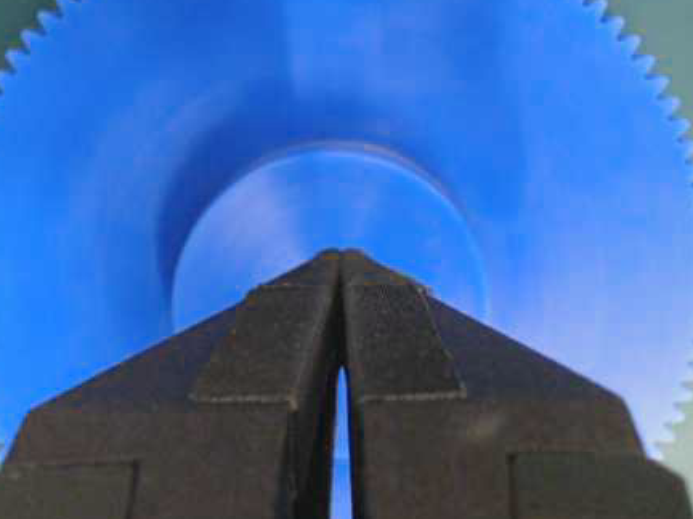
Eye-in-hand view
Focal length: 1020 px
[request] Give a pixel on the gear, and its distance along the optical axis in millimetres.
[reply] x=326, y=188, 202mm
[request] Say how far point x=87, y=386 is from point x=218, y=335.
[reply] 20mm
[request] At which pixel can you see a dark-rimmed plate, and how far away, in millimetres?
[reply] I don't see the dark-rimmed plate anywhere in the frame.
[request] Is point x=53, y=370 less than 300mm out from the lens?
[reply] yes
